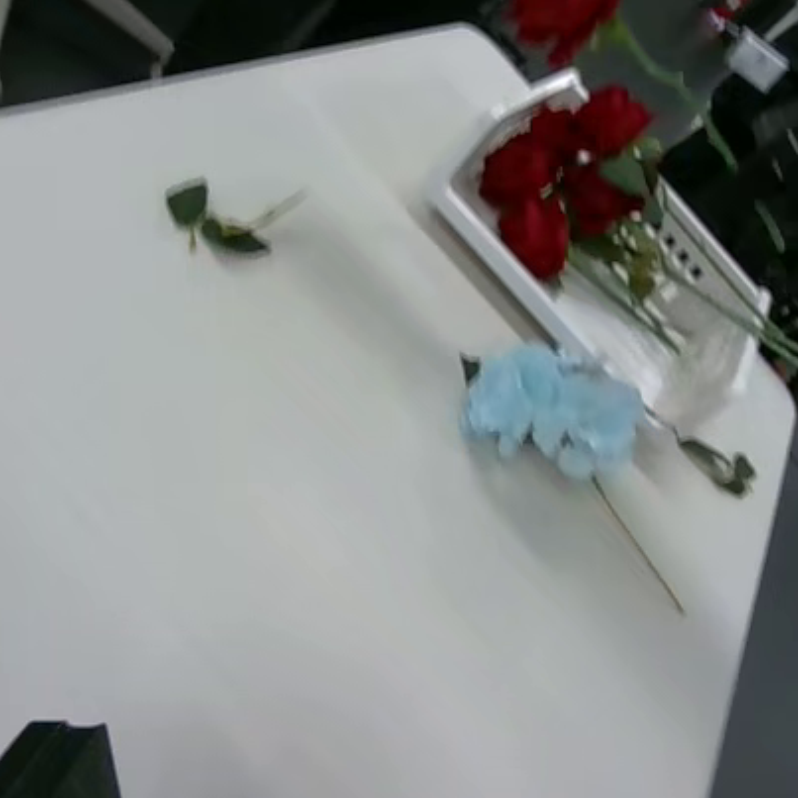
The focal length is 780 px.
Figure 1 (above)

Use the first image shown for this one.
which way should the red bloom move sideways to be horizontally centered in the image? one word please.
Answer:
Left.
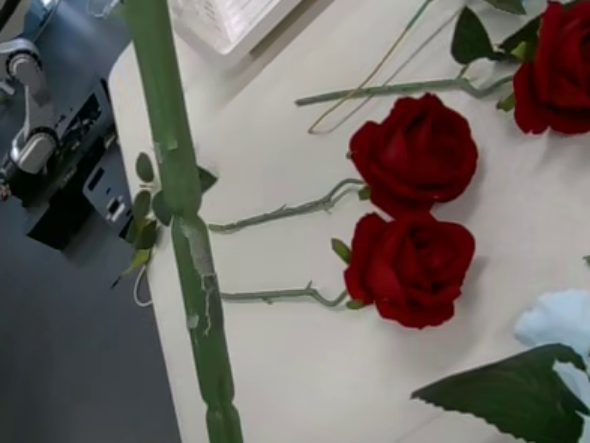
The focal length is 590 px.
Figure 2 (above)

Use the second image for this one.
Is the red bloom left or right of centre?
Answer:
Right.
